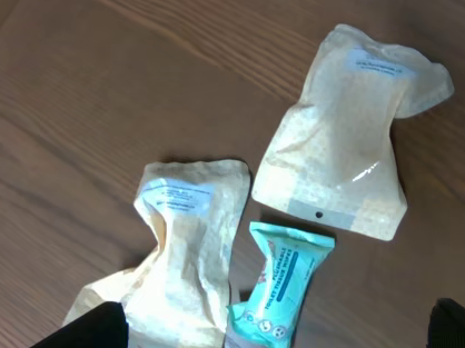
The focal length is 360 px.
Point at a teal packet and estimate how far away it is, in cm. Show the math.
Pixel: (296, 249)
Edge pixels: (249, 339), (294, 229)
Apparent size = sqrt((294 - 249)^2 + (339 - 229)^2) = 119 px
Actual size: about 11.7 cm
Distance = focal length * actual size / apparent size = 360 * 11.7 / 119 = 35.4 cm
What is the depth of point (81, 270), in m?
0.414
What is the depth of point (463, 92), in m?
0.390
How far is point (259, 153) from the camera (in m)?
0.407
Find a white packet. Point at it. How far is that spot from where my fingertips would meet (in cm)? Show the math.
Where the fingertips would meet: at (252, 323), depth: about 9.5 cm
White packet: at (326, 176), depth: about 36.1 cm
Forward = object depth - fingertip depth = 36.1 - 9.5 = 26.6 cm
Right of the fingertips: about 7.1 cm
Down from the fingertips: about -5.3 cm
Straight-line distance = sqrt(forward^2 + right^2 + down^2) = sqrt(26.6^2 + 7.1^2 + (-5.3)^2) = 28.0 cm
